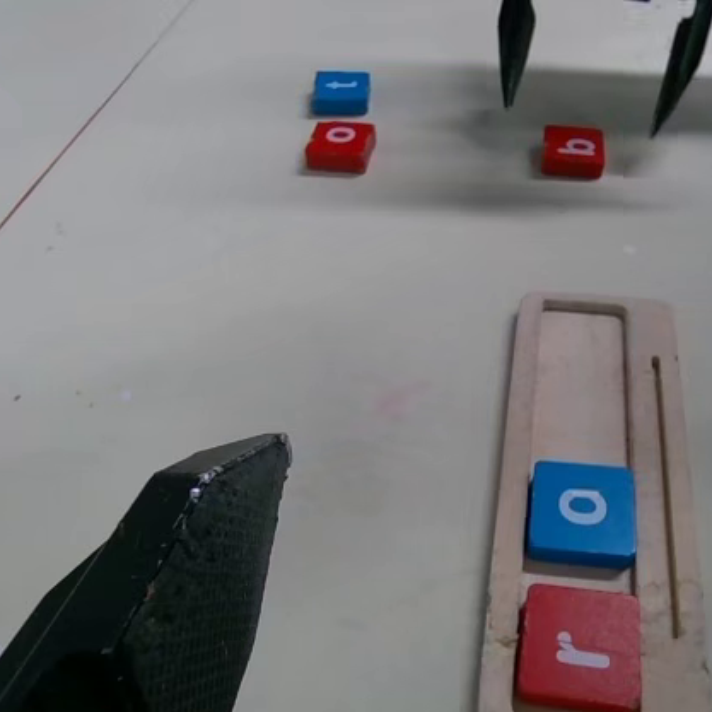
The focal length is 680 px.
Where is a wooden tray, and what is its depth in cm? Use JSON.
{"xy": [593, 390], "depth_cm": 24.3}
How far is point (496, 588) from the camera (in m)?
0.19
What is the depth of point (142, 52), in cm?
43.0
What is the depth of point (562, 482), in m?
0.21
